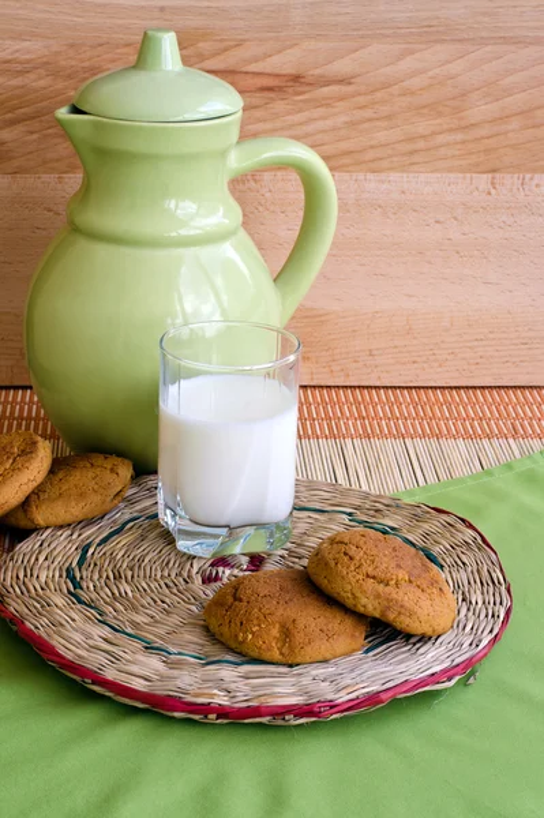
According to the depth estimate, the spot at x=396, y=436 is 1.07 meters from the camera.
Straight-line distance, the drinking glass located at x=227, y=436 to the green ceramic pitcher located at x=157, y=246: 0.13 meters.
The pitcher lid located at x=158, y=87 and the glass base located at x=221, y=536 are 0.24 meters apart.
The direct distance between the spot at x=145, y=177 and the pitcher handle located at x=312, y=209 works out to 0.12 meters.
